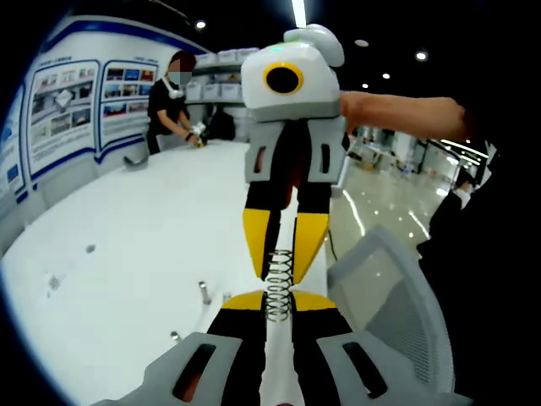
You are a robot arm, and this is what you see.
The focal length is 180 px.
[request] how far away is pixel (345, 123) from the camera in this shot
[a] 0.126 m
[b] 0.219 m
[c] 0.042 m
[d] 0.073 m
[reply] a
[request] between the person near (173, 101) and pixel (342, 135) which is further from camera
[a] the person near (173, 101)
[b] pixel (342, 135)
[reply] a
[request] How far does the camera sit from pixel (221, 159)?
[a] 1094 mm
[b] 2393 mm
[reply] a
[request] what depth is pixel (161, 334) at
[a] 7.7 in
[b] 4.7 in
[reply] a
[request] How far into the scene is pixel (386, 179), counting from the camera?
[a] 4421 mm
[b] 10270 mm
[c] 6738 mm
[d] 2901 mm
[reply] a
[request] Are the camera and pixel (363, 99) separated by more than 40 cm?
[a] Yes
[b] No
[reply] b
